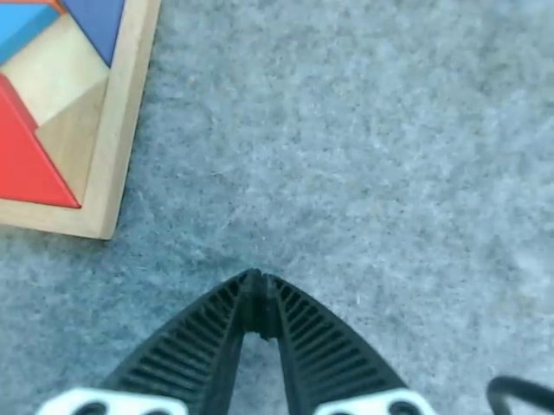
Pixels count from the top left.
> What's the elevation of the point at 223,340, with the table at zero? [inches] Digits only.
1.6
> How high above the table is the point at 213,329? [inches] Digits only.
1.5
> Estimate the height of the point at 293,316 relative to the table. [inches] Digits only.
1.2
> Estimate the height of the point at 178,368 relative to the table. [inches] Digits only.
2.0
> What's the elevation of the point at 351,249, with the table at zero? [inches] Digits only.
0.0
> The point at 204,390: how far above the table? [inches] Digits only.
2.2
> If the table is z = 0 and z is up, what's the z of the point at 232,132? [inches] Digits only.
0.0
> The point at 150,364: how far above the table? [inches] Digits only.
2.0
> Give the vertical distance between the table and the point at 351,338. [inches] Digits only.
1.5
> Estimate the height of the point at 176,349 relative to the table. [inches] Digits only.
1.8
